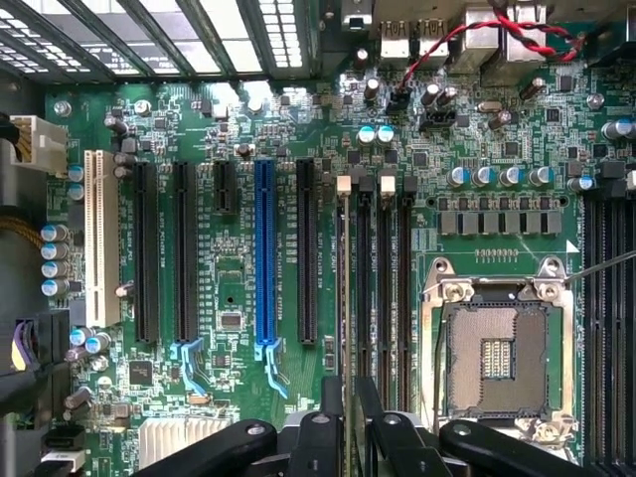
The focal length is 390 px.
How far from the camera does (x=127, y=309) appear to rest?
201 millimetres

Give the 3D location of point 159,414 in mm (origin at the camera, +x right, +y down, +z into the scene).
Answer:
(-82, 89, 202)

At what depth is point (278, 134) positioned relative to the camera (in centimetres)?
20.0

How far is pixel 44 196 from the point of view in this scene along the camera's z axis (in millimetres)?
202

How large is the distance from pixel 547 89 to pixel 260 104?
14.5 centimetres

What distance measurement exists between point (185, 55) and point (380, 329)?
0.524ft

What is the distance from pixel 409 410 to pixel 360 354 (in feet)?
0.125

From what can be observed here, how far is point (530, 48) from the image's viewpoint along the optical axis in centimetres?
9.9

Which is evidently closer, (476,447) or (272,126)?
(476,447)

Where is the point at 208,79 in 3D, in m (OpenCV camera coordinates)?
(-0.056, -0.083, 0.199)

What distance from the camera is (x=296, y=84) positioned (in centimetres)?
19.9

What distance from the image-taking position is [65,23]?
0.149 m

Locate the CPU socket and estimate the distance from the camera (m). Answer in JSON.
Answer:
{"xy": [497, 359], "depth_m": 0.196}

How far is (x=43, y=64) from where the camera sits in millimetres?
179

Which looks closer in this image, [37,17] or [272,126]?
[37,17]

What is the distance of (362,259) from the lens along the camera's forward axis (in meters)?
0.197

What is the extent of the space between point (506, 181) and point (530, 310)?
66 millimetres
